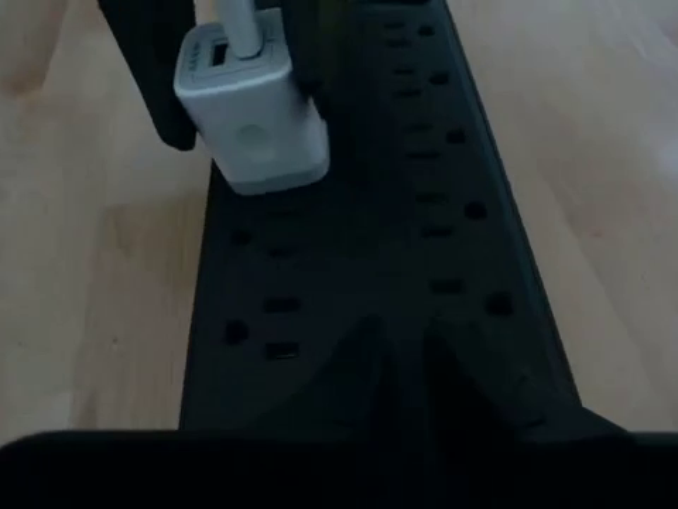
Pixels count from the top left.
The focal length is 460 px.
What's the range from the camera to the spot at pixel x=334, y=245? No need to be exact. Say it as you would aloud.
=> Thirteen centimetres.
The spot at pixel x=472, y=349 is how far from the camera? No need to be exact. Say it as you would aloud.
=> Eight centimetres.
Need depth of the spot at pixel x=598, y=405 from the camera. No need to be exact. Say it as you would aloud.
=> Eleven centimetres.
what's the real distance the spot at pixel x=117, y=427 to the spot at pixel x=657, y=381
No need to be exact. Say it as you would aloud.
=> Fourteen centimetres.
Measure the spot at pixel x=199, y=318 to the spot at pixel x=472, y=349, straight line. No need to be exact. Say it as you would aloud.
=> Seven centimetres.
